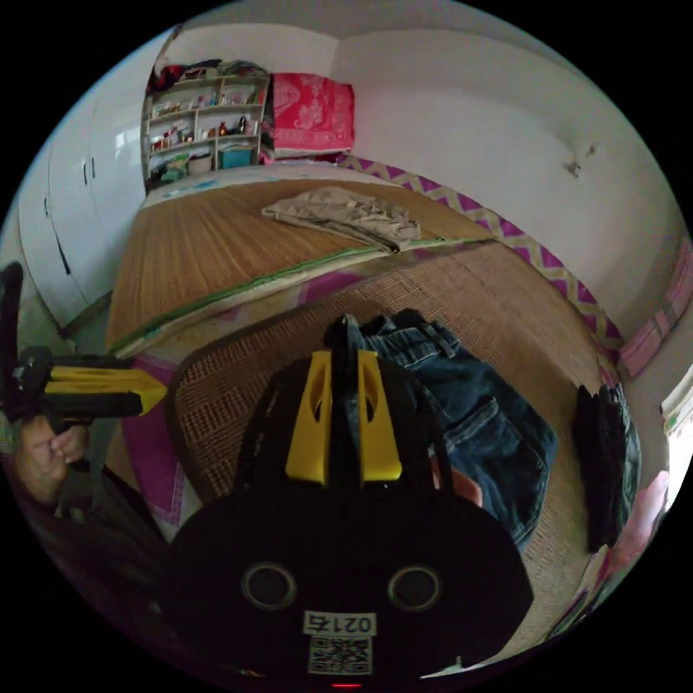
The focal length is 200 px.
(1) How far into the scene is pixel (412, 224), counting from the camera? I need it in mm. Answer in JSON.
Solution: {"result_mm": 716}
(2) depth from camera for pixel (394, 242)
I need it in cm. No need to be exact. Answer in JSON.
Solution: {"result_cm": 62}
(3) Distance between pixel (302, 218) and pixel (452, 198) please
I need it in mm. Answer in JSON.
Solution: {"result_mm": 2201}
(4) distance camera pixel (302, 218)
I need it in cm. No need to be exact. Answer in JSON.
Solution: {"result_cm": 63}
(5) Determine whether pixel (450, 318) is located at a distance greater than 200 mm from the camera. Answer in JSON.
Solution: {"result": true}
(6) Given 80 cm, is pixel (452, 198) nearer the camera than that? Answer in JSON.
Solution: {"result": false}
